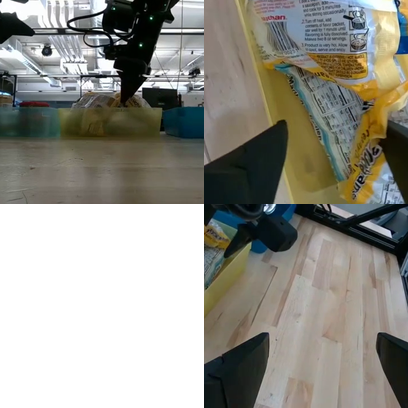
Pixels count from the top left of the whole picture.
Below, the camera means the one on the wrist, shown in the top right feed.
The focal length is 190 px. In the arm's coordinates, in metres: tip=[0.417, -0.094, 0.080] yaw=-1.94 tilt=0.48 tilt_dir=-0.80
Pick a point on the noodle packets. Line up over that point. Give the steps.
Noodle packets: pixel (327, 53)
Going straight down, the gripper lands at: (319, 124)
Gap right in the picture ≈ -0.008 m (measured parallel to the ground, though from here the point appears right of the landing spot)
Gap up in the picture ≈ 0.043 m
Picture right, in the arm's axes = (cos(yaw), sin(yaw)) = (cos(-1.94), sin(-1.94)) = (-0.361, -0.933)
Picture up, in the arm's axes = (-sin(yaw), cos(yaw)) = (0.933, -0.361)
Move = gap right × picture right + gap up × picture up = -0.008 × (-0.361, -0.933) + 0.043 × (0.933, -0.361) = (0.043, -0.008) m
New position = tip + move = (0.417, -0.094) + (0.043, -0.008) = (0.460, -0.102) m
Distance to move = √(0.043² + (-0.008)²) = 0.044 m
Lined up to begin with (within 0.02 m)? 0.044 ≥ 0.02, so no
